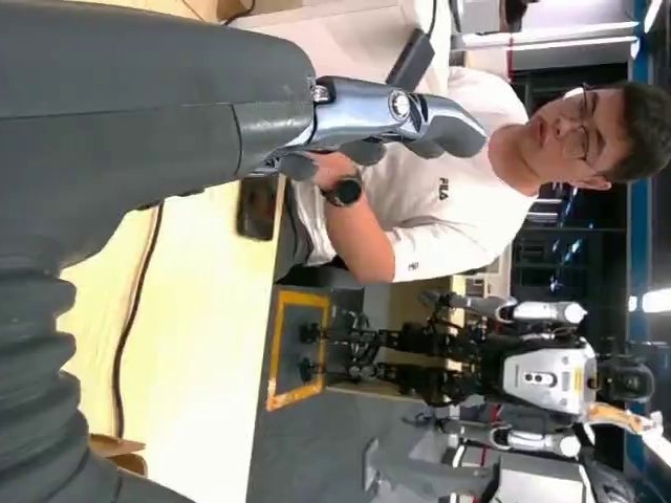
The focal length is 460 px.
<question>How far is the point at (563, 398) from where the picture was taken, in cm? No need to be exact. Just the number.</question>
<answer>177</answer>
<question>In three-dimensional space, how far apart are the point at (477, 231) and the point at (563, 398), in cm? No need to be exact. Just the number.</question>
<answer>129</answer>
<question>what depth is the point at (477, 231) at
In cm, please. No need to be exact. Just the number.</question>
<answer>86</answer>
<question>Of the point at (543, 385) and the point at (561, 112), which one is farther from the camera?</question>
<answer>point at (543, 385)</answer>
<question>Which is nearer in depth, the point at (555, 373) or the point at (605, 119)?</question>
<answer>point at (605, 119)</answer>
